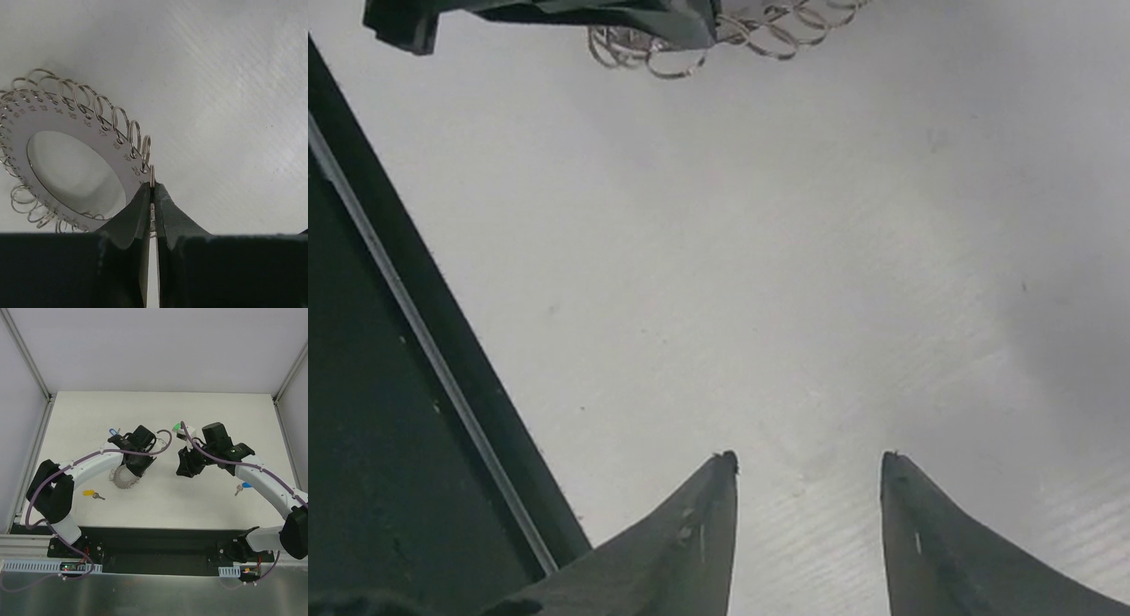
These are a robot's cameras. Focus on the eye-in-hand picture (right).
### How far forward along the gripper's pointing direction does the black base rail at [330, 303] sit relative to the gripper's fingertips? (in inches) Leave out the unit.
7.4

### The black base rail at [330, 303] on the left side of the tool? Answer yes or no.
yes

